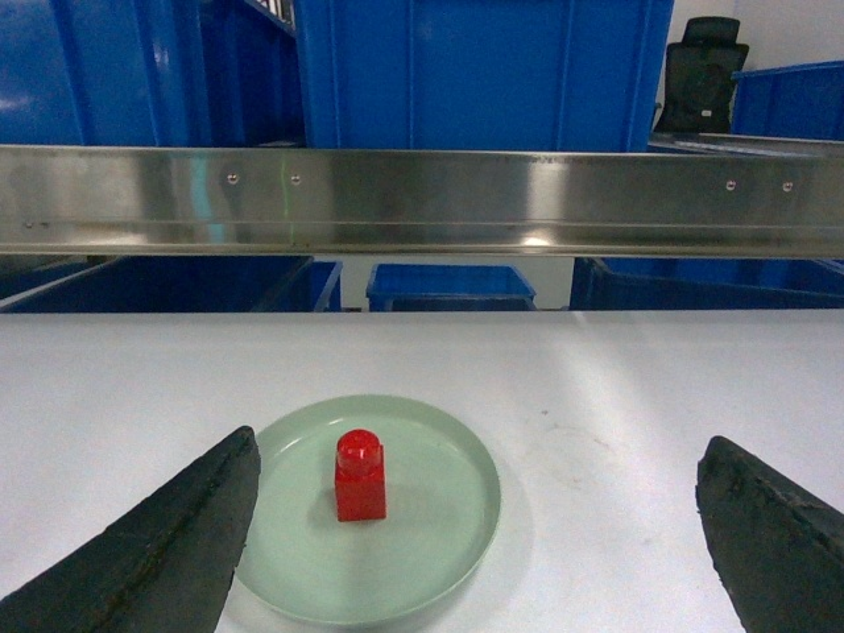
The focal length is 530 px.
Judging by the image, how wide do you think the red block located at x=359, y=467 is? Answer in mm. 29
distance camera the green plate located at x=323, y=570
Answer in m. 0.308
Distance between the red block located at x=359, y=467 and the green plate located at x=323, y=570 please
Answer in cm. 6.3
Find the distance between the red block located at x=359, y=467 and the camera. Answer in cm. 31.4
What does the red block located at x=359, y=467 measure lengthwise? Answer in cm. 5.8
